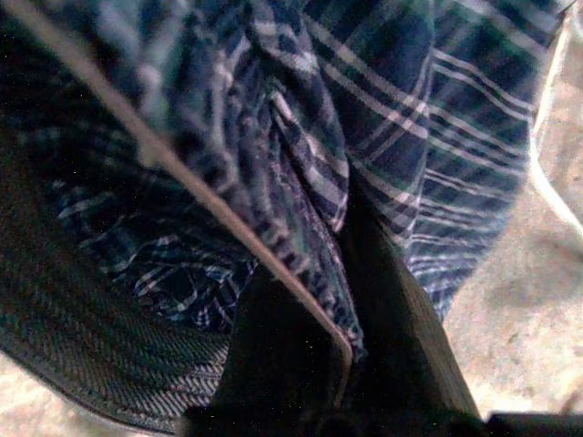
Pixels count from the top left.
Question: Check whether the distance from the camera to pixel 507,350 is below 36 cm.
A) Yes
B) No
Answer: B

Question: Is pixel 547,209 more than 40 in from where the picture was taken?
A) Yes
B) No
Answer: B

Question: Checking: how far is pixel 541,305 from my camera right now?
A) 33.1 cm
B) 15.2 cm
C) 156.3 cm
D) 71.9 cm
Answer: D

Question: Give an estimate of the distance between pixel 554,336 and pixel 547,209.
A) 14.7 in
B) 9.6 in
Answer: B

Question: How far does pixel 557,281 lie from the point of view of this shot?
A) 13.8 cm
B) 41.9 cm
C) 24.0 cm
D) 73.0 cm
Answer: D

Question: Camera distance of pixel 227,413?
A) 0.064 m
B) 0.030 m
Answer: A

